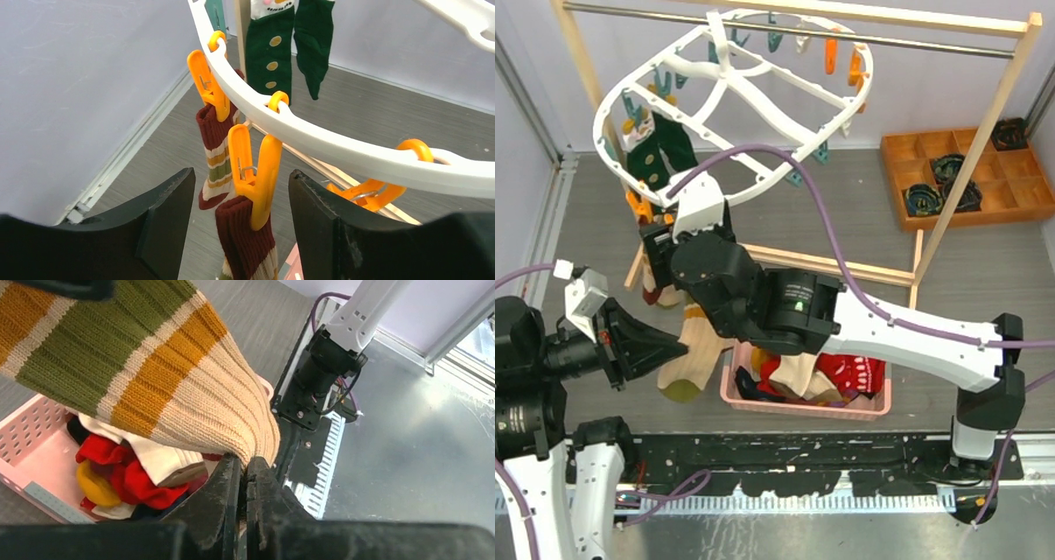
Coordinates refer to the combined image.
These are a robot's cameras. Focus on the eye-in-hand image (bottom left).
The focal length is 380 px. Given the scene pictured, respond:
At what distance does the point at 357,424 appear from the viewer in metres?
0.678

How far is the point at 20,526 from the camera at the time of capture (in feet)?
0.114

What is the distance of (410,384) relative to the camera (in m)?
0.810

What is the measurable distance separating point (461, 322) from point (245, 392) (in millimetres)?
840

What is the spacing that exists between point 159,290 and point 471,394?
3.045ft

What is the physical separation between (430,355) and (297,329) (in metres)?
0.342

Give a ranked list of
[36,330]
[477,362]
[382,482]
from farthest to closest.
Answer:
1. [477,362]
2. [382,482]
3. [36,330]

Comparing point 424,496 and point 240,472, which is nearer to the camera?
point 240,472

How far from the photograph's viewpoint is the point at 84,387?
12.9cm

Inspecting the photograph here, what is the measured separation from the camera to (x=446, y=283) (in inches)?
30.51

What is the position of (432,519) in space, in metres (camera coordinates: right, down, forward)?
(0.296, 0.160, 0.610)

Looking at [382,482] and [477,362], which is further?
[477,362]

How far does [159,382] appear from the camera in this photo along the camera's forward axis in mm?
134

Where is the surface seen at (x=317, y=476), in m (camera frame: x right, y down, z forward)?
(0.106, 0.086, 0.577)

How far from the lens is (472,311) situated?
789 millimetres

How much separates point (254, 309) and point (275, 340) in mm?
87

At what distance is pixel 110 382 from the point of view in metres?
0.130
